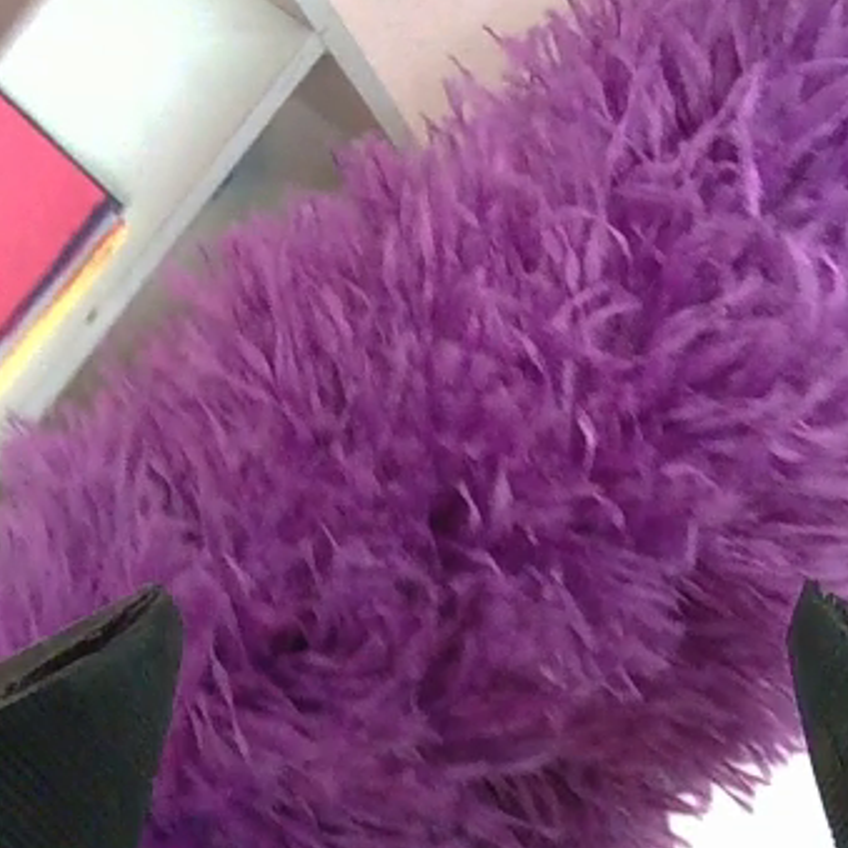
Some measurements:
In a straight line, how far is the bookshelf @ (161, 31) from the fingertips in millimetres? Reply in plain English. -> From the end effector fingertips to the bookshelf @ (161, 31) it is 302 mm.
